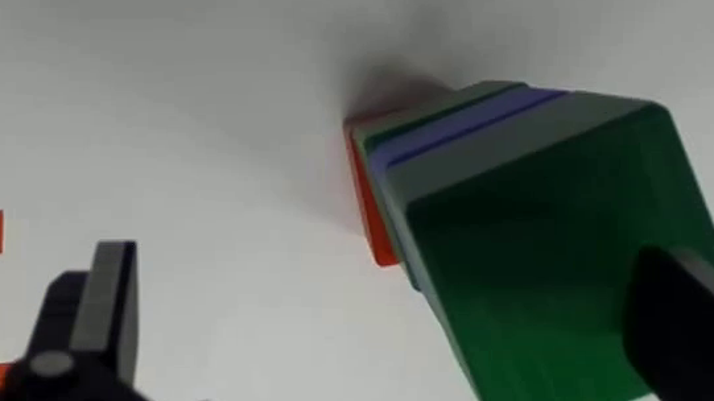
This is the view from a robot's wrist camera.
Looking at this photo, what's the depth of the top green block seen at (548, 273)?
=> 0.170 meters.
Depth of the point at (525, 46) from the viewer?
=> 0.367 meters.
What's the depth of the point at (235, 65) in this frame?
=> 0.359 meters.
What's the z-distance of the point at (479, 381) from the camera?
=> 0.173 meters.
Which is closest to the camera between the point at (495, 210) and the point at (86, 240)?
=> The point at (495, 210).
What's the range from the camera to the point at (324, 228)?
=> 0.372 meters.
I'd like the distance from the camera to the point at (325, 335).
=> 0.379 meters.
